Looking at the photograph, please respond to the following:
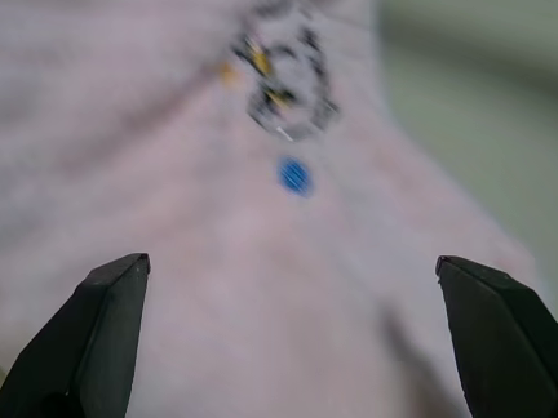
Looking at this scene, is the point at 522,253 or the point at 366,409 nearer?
the point at 366,409

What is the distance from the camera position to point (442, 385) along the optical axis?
164 millimetres

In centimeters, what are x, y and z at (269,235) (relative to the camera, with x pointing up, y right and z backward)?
(-1.0, -0.4, -18.8)

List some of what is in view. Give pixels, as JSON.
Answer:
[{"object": "towel", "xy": [155, 167]}]

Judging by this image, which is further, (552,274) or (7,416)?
(552,274)

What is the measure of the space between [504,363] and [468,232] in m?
0.138

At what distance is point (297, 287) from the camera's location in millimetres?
176

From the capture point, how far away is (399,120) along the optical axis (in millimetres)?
282

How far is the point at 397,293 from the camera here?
0.184 metres

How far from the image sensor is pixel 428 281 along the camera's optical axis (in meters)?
0.192

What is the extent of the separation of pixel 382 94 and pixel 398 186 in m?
0.089

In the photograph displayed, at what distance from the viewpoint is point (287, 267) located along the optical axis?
0.591ft

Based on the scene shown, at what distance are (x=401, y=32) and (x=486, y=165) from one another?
0.520 feet

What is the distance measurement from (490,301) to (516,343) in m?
0.013

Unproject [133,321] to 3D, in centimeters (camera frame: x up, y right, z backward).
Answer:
(-2.4, -3.1, -10.5)

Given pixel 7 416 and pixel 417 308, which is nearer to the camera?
pixel 7 416

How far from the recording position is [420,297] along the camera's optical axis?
0.609 feet

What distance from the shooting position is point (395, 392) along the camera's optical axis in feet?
0.522
